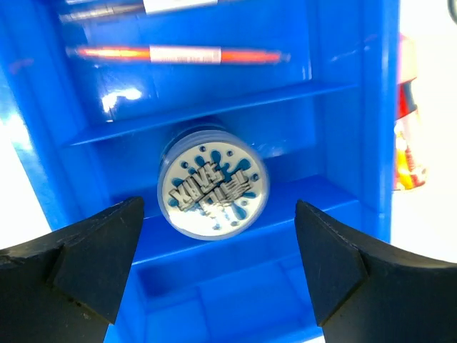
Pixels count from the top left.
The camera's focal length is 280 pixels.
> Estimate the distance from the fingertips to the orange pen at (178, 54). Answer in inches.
The gap is 4.5 in.
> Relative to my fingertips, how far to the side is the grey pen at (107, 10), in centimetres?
About 7.4 cm to the left, I think.
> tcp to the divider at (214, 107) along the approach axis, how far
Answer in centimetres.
7.2 cm.
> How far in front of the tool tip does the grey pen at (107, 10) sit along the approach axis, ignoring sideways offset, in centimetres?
Approx. 11.4 cm.
